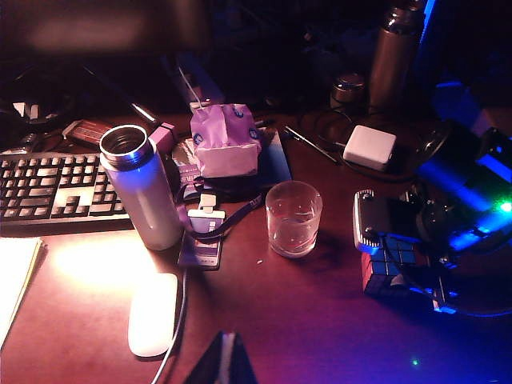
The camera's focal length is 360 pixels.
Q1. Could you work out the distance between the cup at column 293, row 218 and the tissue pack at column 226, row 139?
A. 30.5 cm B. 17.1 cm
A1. B

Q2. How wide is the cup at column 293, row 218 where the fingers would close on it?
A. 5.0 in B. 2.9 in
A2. B

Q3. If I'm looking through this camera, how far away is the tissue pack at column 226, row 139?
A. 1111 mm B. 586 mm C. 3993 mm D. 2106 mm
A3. B

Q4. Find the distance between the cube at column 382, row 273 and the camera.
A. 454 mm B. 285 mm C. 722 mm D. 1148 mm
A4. A

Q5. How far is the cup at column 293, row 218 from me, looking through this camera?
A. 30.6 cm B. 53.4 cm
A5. B

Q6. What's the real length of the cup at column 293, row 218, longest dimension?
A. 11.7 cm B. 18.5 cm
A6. A

